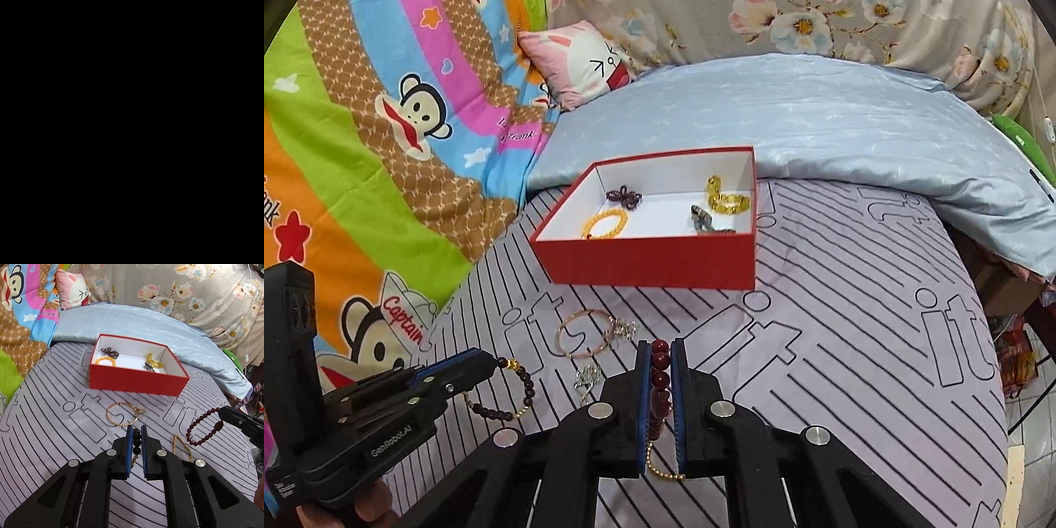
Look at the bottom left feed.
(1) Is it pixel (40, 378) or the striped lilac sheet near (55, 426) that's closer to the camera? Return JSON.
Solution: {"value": "striped lilac sheet near (55, 426)"}
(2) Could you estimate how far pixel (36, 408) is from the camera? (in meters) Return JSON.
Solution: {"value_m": 0.196}
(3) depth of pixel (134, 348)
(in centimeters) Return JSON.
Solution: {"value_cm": 39.2}
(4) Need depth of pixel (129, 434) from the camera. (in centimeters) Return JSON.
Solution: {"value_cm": 10.3}
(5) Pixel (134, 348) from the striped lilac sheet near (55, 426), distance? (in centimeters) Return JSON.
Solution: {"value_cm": 32.8}
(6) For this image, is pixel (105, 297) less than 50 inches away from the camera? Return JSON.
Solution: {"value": true}
